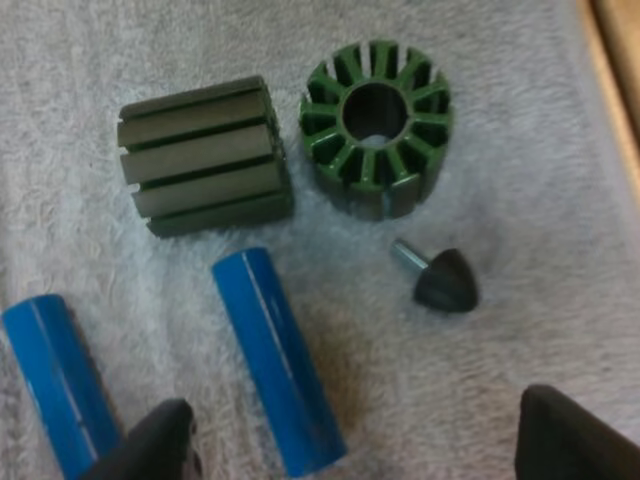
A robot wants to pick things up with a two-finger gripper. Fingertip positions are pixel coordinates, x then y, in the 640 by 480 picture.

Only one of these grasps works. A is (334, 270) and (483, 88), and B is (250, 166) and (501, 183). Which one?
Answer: A

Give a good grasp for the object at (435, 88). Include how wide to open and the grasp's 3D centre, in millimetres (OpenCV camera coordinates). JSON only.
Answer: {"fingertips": [[348, 30], [412, 278]], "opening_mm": 81, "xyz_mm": [14, -31, 185]}

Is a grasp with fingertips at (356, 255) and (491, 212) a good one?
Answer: No

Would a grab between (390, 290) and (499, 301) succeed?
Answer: Yes

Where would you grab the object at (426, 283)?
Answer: [[373, 307], [511, 264]]

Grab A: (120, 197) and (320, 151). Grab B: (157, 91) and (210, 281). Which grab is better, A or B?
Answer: B

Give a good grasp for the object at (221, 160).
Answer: [[217, 297], [220, 57]]

